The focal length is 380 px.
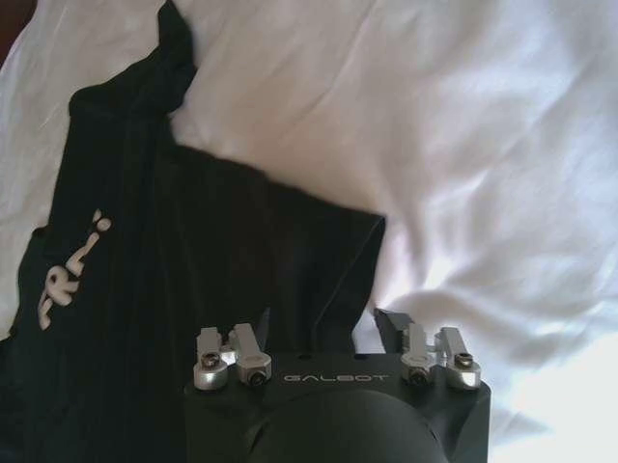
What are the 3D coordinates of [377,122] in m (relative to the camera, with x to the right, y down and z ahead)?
(0.049, -0.076, 0.255)

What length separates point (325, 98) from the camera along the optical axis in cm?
28.6

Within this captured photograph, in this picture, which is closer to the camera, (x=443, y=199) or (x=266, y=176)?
(x=443, y=199)

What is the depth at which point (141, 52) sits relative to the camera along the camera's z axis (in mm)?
513

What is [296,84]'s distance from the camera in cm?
30.5

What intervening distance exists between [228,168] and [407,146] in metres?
0.17

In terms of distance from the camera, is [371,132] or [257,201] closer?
[371,132]

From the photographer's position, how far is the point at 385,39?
10.25 inches

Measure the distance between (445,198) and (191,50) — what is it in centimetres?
35.0

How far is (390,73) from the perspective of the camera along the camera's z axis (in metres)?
0.26

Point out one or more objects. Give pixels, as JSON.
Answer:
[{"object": "shirt", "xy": [194, 261]}]

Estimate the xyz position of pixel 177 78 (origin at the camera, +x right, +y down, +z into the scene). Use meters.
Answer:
(-0.142, -0.174, 0.420)

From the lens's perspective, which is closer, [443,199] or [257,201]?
[443,199]

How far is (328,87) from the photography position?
0.936ft

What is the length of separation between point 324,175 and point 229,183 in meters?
0.10

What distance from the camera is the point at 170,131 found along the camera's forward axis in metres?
0.43

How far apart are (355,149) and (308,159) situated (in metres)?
0.04

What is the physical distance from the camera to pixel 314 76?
0.30 m
